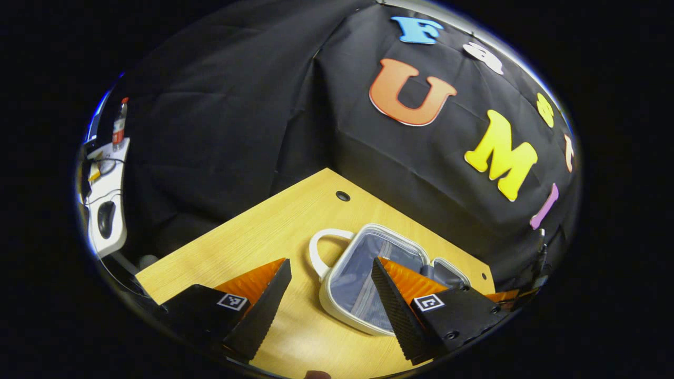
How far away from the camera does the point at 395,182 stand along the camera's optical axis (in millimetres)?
600

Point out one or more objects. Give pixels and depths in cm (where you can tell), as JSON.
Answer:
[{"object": "bottle", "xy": [120, 123]}, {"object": "mouse", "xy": [106, 218]}, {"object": "white side desk", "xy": [105, 242]}, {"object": "suitcase", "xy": [337, 295], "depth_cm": 20.4}]

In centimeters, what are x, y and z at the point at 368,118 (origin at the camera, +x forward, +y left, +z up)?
(54.7, -11.7, 30.3)

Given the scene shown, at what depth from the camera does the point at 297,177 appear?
0.749 metres

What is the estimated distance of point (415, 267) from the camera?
320 mm

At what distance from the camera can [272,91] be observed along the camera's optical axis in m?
0.477

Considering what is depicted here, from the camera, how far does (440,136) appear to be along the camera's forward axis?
476 millimetres

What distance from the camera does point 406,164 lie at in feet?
1.832

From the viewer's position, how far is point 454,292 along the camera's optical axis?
63mm

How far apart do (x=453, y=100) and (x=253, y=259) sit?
0.782 m

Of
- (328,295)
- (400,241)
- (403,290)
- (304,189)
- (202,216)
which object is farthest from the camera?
(202,216)

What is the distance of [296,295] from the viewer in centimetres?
22.1

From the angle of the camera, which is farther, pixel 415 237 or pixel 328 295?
pixel 415 237

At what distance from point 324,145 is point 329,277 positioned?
22.59 inches

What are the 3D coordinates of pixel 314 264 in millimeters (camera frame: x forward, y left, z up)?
(245, 36, -134)

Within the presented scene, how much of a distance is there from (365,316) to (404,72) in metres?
0.792

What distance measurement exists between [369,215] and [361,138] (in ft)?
1.040

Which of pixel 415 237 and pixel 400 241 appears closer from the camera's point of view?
pixel 400 241
